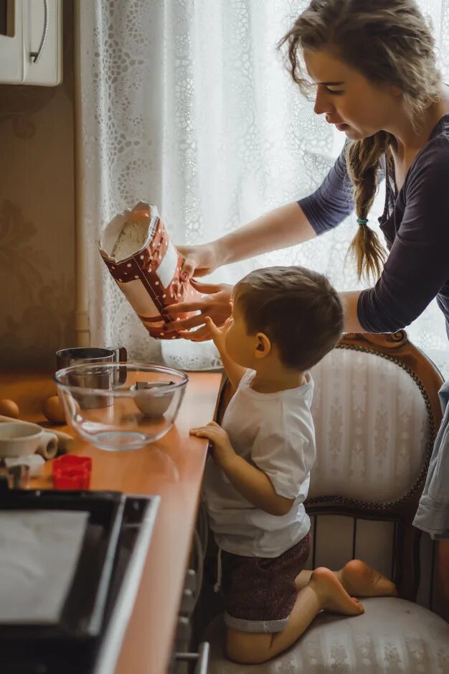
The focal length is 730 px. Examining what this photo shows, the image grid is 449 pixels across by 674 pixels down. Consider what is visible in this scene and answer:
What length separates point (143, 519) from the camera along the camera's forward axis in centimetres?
82

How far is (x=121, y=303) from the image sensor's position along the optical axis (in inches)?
67.6

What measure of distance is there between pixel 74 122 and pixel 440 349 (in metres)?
1.01

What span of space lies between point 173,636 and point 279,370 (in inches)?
25.7

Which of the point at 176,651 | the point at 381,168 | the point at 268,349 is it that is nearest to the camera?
the point at 176,651

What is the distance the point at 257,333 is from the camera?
121 centimetres

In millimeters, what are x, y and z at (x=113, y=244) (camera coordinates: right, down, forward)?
(-209, -174, 1379)

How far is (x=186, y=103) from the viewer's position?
1646 mm

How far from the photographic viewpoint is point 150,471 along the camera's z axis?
104 centimetres

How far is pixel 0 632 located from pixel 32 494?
263mm

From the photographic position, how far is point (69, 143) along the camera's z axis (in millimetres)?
1735

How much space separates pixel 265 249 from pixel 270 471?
0.60 meters

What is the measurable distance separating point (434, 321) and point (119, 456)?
0.92 m

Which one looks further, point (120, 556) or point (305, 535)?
point (305, 535)

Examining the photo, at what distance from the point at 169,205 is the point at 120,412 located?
722mm

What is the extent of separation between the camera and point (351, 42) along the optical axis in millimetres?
1240

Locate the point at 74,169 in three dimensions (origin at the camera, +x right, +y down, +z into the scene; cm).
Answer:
(-36, -40, 173)

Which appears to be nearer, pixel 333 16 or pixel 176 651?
pixel 176 651

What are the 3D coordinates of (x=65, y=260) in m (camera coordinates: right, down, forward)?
(-0.39, -0.19, 1.79)

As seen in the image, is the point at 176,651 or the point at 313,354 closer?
the point at 176,651

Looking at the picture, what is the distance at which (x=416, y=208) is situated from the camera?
1250 millimetres

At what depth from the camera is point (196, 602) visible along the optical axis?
1350mm

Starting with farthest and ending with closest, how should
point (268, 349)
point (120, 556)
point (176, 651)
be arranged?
point (268, 349) → point (176, 651) → point (120, 556)
